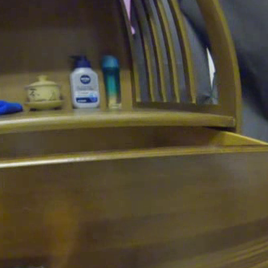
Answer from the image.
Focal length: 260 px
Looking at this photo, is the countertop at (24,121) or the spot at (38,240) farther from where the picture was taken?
The countertop at (24,121) is deeper.
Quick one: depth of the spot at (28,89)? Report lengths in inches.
It's roughly 19.2 inches from the lens.
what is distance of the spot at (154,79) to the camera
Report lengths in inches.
Looks like 20.8 inches.
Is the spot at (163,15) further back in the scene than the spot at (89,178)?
yes
